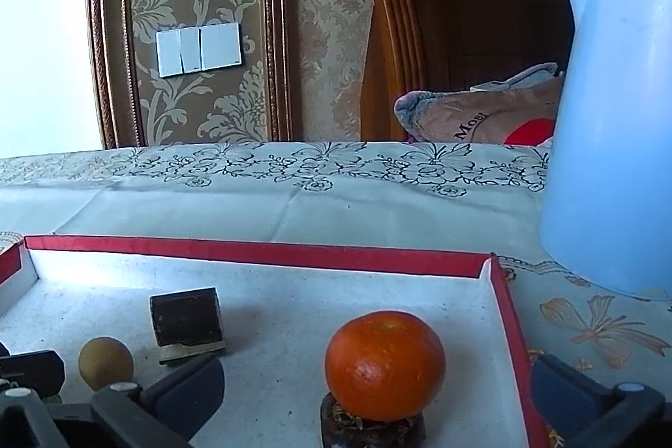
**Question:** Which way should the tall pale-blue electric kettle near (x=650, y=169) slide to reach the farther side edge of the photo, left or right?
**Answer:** left

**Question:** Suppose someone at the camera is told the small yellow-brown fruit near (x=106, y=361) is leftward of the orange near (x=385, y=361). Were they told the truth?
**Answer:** yes

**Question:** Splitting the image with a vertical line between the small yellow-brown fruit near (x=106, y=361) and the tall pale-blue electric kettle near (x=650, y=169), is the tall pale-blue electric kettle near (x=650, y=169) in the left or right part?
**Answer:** right

